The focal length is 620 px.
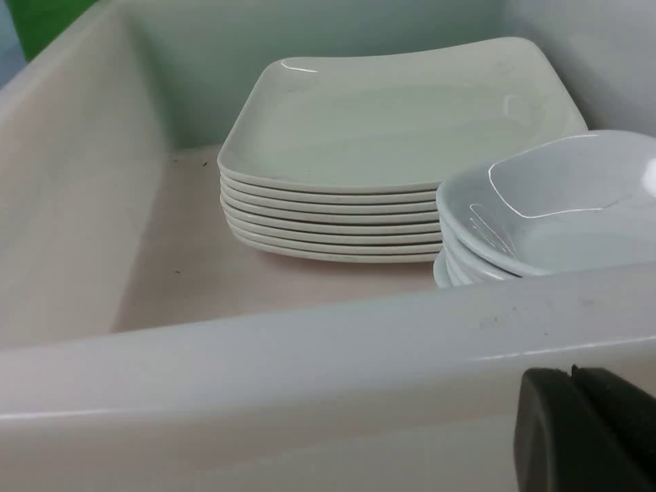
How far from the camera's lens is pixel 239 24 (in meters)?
0.556

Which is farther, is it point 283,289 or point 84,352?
point 283,289

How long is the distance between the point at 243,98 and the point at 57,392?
1.595 feet

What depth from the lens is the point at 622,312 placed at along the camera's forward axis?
139 millimetres

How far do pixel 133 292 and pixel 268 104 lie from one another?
0.178 meters

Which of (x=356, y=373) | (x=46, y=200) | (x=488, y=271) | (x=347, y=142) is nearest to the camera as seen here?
(x=356, y=373)

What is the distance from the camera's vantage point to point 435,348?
0.137 meters

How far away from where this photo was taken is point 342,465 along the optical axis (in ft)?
0.473

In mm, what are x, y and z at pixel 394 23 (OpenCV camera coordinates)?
(61, -203, 565)

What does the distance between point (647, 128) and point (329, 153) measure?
0.199m

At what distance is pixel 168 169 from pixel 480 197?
0.385 meters

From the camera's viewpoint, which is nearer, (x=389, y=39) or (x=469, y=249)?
(x=469, y=249)

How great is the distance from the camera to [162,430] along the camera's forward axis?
0.135 meters

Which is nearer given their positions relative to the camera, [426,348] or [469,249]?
[426,348]

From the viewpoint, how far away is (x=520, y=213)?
266 millimetres

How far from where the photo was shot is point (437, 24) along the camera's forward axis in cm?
56.7

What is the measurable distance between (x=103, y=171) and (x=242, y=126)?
0.100 m

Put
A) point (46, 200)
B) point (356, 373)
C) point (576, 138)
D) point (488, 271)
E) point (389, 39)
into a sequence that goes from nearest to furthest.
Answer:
point (356, 373)
point (488, 271)
point (576, 138)
point (46, 200)
point (389, 39)

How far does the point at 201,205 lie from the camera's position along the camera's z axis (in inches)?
20.32

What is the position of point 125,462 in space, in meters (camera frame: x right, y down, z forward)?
(-0.046, 0.049, 0.140)

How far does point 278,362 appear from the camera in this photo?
139 mm

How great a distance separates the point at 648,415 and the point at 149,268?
39.2 cm

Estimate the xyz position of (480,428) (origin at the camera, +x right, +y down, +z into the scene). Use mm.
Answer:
(35, 42, 140)
